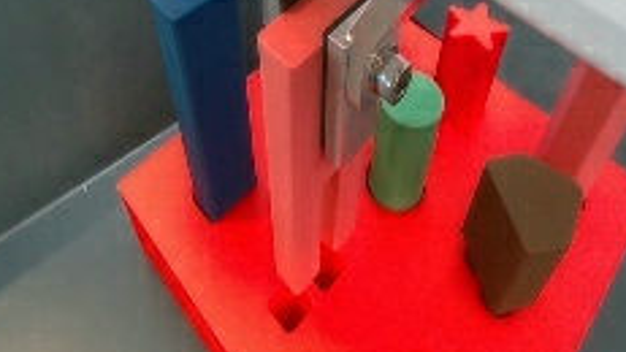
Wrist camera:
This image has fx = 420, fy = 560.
**Scanning sideways across the image, starting from which edge, left or right, would the green-topped round peg at pixel (407, 131) turn up sooner?**
Right

**Could the gripper sweep through the whole right half of the photo and hit the green-topped round peg at pixel (407, 131)?**
Yes

